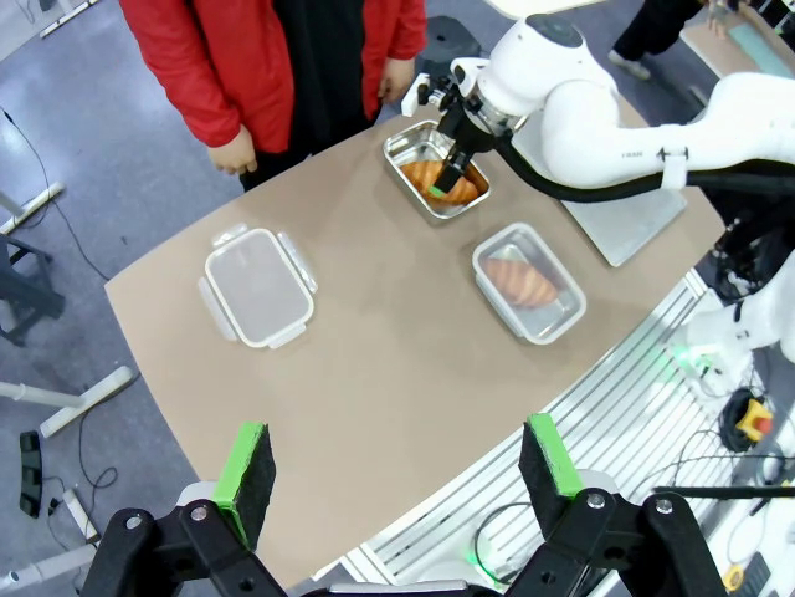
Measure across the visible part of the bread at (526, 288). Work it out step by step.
True size ≈ 11.3 cm
Edge pixels: (496, 259), (543, 305)
Apparent size = √((543 − 496)² + (305 − 259)²) = 66 px
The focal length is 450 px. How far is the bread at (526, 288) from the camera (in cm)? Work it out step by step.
Distance = focal length × true size ÷ apparent size = 450 × 11.3 ÷ 66 = 77.0 cm
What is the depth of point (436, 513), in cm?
76.8
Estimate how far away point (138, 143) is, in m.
1.72
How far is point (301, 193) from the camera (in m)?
0.76
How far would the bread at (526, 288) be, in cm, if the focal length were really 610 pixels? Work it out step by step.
Distance = focal length × true size ÷ apparent size = 610 × 11.3 ÷ 66 = 104.4 cm
